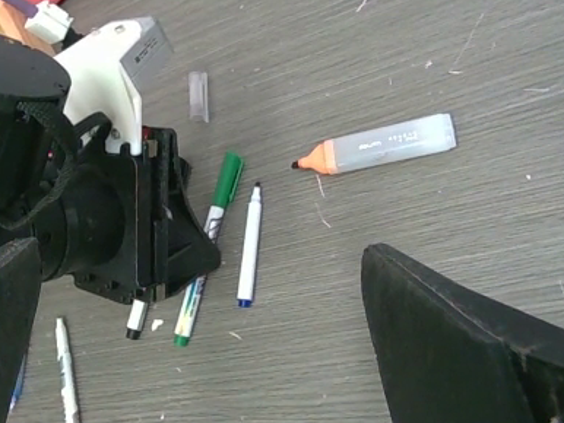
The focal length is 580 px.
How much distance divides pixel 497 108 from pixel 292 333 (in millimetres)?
184

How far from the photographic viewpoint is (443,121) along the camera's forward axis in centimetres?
35.4

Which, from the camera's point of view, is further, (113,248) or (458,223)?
(458,223)

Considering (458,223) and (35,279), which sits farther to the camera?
(458,223)

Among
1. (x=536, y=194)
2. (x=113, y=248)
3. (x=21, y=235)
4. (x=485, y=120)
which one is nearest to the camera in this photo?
(x=21, y=235)

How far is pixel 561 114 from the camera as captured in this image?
0.34 m

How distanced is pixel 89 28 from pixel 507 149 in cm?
39.1

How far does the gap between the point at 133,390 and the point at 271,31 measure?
11.27 inches

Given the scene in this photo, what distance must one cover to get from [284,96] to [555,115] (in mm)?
173

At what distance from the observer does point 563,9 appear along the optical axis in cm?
35.6

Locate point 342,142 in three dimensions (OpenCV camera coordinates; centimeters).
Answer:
(3.8, -4.5, 37.6)

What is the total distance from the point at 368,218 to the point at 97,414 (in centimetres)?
24.1

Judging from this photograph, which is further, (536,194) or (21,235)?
(536,194)

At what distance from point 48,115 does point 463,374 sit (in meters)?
0.17

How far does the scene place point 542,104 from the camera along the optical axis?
34.7 cm

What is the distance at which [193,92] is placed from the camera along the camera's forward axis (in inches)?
17.64

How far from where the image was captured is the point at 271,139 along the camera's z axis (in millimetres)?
414

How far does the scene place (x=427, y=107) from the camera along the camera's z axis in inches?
14.73

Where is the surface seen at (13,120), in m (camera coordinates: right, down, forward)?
(-0.099, -0.034, 0.200)

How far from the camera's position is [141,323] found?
410 mm

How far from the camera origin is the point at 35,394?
43.8cm

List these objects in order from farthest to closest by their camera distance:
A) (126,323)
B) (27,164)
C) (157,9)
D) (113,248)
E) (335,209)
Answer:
(157,9) > (126,323) > (335,209) > (113,248) > (27,164)

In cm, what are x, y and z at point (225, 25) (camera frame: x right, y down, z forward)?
(-4.6, -15.2, 46.1)
